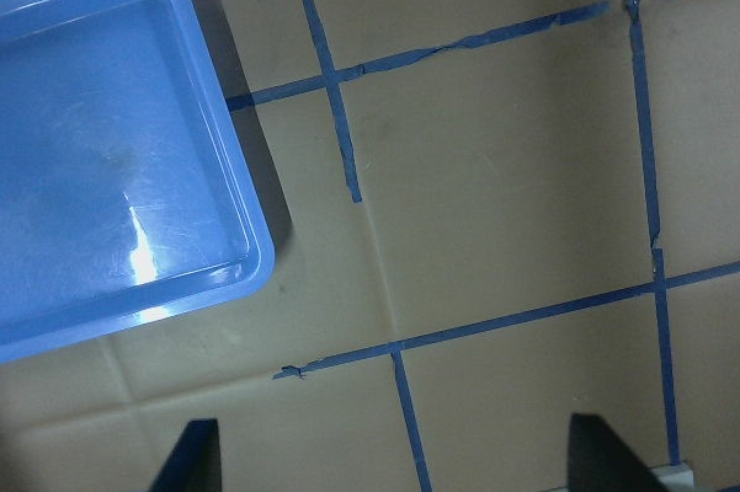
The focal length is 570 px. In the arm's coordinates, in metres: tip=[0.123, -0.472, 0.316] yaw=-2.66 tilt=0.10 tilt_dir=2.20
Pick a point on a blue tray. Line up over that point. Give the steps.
Blue tray: pixel (106, 210)
Going straight down, the gripper lands at: (357, 210)
Offset right in the picture ≈ -0.206 m
Offset up in the picture ≈ 0.005 m
Picture right, in the arm's axes = (cos(yaw), sin(yaw)) = (cos(-2.66), sin(-2.66)) = (-0.886, -0.463)
Picture up, in the arm's axes = (-sin(yaw), cos(yaw)) = (0.463, -0.886)
Move = offset right × picture right + offset up × picture up = -0.206 × (-0.886, -0.463) + 0.005 × (0.463, -0.886) = (0.185, 0.091) m
New position = tip + move = (0.123, -0.472) + (0.185, 0.091) = (0.308, -0.381) m
Distance to move = √(0.185² + 0.091²) = 0.206 m
Lined up to begin with (within 0.02 m)? 0.206 ≥ 0.02, so no
